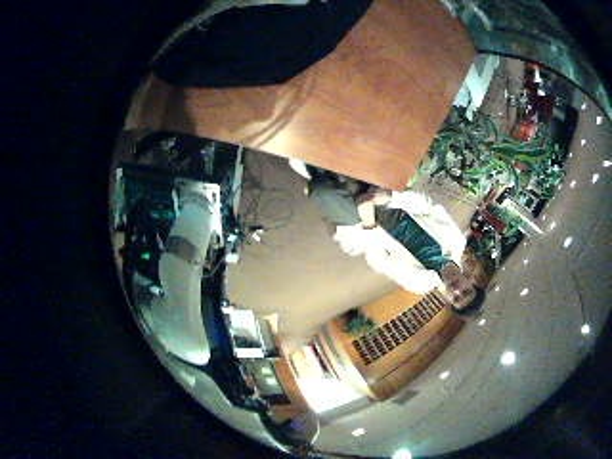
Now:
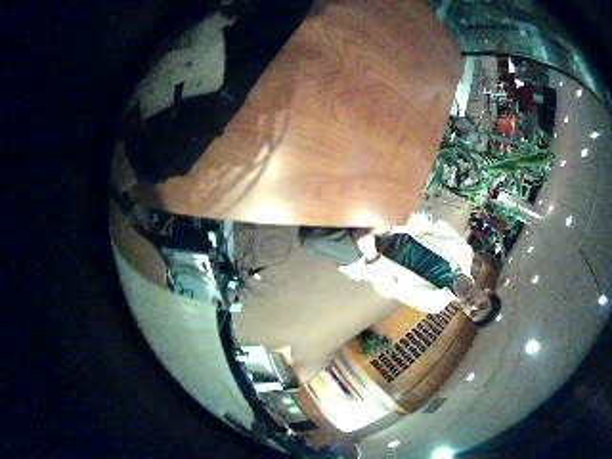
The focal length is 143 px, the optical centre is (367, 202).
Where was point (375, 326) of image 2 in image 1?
[362, 307]
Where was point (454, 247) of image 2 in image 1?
[447, 232]
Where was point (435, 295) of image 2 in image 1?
[422, 276]
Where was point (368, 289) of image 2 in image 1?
[360, 265]
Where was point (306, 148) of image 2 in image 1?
[323, 100]
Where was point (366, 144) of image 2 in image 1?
[372, 106]
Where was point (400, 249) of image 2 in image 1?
[397, 224]
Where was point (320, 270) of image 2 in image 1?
[317, 240]
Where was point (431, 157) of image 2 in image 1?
[429, 131]
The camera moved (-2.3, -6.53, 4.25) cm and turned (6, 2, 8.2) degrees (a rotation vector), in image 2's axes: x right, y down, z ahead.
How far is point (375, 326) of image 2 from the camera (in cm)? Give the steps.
In image 1: (362, 307)
Lens distortion: too large to triangulate
Depth ≈ 340.4 cm
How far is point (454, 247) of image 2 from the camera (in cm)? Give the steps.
In image 1: (447, 232)
Lens distortion: too large to triangulate
Depth ≈ 68.8 cm
